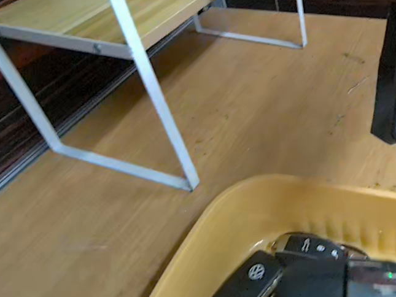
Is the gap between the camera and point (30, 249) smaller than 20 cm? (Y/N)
N
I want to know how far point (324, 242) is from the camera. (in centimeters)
The depth of point (324, 242) is 33.7 cm.
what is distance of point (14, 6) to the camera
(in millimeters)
Along the camera's viewing axis, point (14, 6) is 480 mm out.
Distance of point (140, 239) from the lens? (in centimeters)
Point (140, 239) has a depth from the camera of 44.1 cm.
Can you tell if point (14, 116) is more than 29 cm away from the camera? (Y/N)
Y
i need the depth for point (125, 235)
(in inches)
Relative to the camera, point (125, 235) sits at a depth of 17.7 in.
